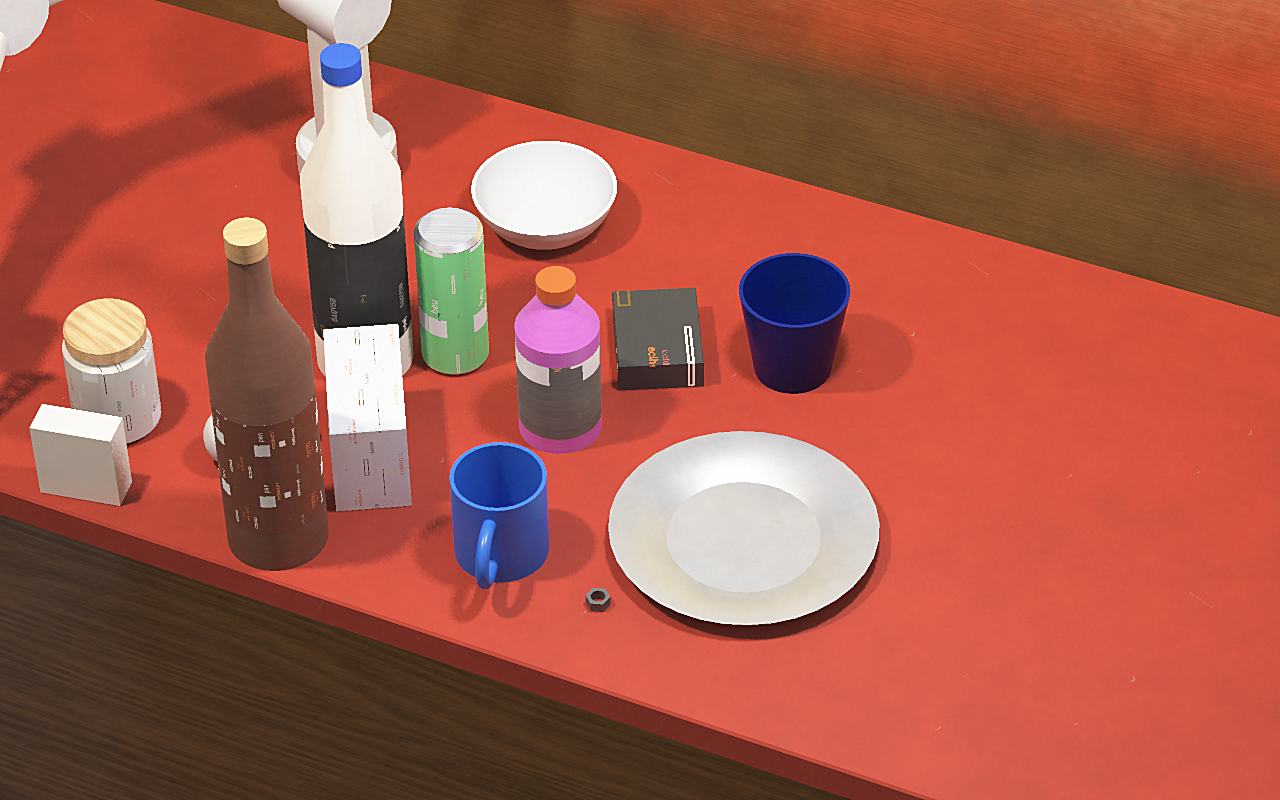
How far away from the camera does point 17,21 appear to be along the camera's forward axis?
282.1 cm

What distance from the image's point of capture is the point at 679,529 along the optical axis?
276.1 centimetres

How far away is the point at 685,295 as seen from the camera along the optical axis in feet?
9.57

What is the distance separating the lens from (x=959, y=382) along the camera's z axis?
288.0 centimetres

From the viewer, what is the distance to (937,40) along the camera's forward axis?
9.901 feet

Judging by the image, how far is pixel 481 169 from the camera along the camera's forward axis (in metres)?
3.01

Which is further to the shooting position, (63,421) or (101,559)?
(101,559)

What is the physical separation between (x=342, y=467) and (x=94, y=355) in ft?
0.68

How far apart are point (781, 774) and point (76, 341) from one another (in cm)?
62.8

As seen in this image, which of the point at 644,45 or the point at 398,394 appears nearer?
the point at 398,394

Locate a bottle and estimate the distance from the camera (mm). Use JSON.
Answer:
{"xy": [264, 415], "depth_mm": 2629}

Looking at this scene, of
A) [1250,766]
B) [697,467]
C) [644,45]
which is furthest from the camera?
[644,45]

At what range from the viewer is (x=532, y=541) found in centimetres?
271.3

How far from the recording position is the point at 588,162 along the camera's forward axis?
3.03m

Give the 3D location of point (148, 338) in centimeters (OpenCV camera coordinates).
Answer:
(-37.4, -4.7, 280.4)

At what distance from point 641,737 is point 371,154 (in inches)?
44.26

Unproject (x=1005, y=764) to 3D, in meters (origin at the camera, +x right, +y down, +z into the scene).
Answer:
(0.258, 0.257, 2.596)

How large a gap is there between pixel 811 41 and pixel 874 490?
46.4 cm

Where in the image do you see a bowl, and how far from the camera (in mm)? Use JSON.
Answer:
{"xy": [544, 193], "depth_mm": 3040}
